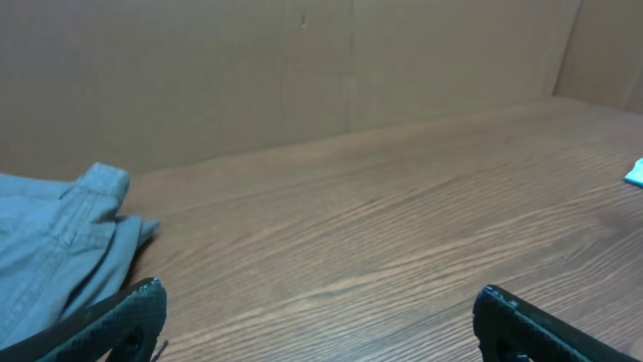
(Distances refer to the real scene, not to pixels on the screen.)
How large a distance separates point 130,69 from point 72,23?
83 millimetres

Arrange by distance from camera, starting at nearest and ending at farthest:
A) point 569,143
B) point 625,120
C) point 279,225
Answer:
point 279,225 < point 569,143 < point 625,120

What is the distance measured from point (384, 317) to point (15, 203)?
370 millimetres

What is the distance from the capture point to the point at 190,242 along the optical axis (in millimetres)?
393

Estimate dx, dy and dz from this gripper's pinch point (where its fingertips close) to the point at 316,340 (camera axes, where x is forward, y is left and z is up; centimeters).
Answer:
(18.1, 0.4, -10.1)

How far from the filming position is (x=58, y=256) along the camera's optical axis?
0.879 ft

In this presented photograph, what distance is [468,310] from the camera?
0.984ft

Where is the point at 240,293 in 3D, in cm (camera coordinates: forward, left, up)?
(32.3, 8.1, -11.0)

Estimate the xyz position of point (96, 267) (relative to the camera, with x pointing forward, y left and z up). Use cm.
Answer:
(29.2, 20.4, -7.7)

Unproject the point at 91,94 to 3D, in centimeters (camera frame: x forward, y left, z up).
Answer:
(47.9, 34.2, 13.0)

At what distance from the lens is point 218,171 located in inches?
22.04

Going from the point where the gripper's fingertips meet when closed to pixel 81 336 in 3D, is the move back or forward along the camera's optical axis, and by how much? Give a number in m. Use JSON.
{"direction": "back", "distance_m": 0.032}

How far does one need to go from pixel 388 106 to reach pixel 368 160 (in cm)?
19.3

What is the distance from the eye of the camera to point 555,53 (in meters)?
0.866

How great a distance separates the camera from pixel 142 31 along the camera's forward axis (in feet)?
1.545

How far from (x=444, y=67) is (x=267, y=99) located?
0.414 meters

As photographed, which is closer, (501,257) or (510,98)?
(501,257)

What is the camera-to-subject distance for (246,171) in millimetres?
558

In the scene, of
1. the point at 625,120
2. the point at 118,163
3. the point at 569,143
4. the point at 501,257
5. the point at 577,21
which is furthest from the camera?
the point at 577,21

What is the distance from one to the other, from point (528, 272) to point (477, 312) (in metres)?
0.305

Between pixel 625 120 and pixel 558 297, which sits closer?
pixel 558 297

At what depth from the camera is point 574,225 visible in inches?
16.01

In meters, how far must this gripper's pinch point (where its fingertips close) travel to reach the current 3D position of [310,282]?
0.250

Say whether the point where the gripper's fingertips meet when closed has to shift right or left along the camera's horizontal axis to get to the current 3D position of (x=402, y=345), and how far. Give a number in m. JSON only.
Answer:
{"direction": "right", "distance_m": 0.068}

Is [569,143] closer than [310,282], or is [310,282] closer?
[310,282]

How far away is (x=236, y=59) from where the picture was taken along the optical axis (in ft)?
1.779

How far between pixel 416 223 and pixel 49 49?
542 millimetres
